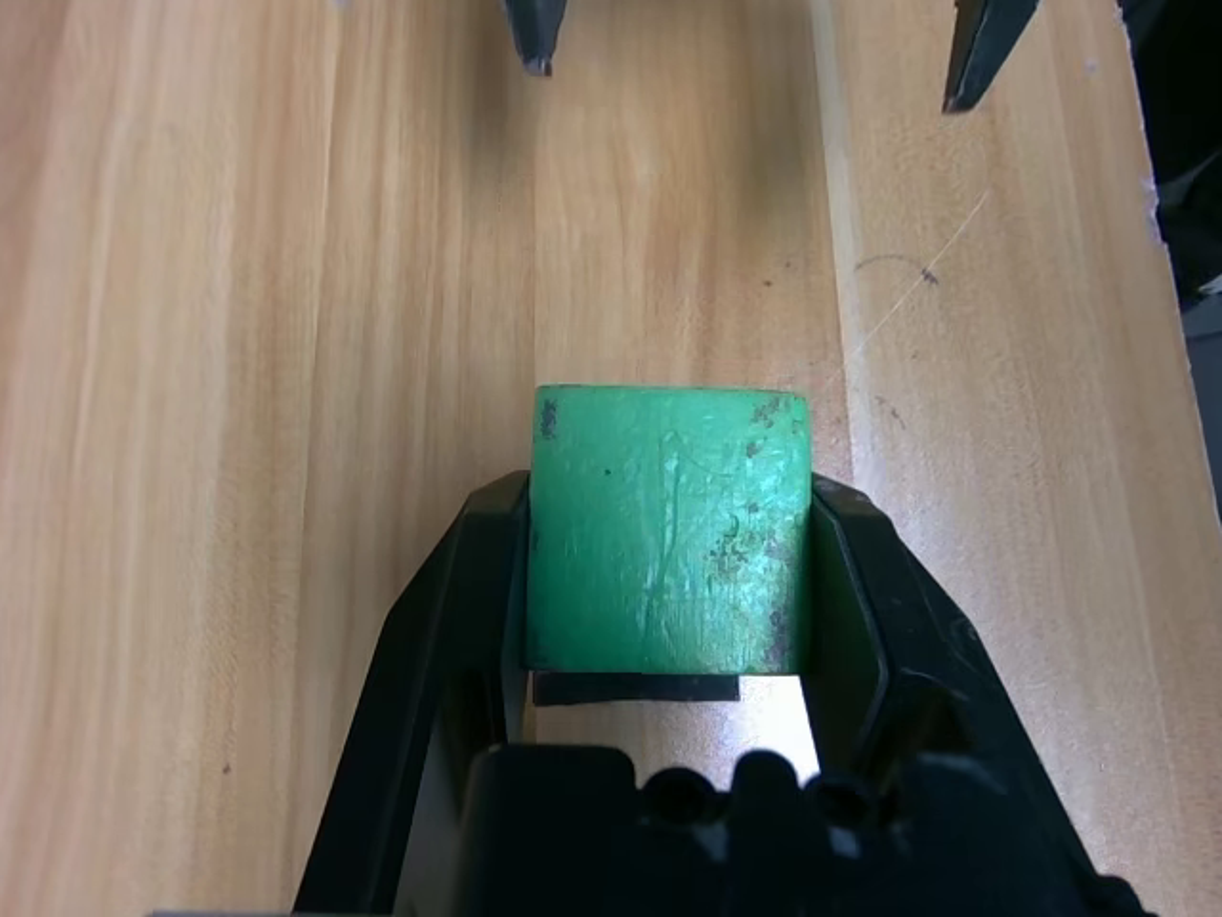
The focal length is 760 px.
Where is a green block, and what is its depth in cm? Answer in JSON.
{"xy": [669, 491], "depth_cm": 10.8}
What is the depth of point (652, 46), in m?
0.224
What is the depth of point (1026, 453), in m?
0.196
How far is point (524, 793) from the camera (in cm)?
6.2
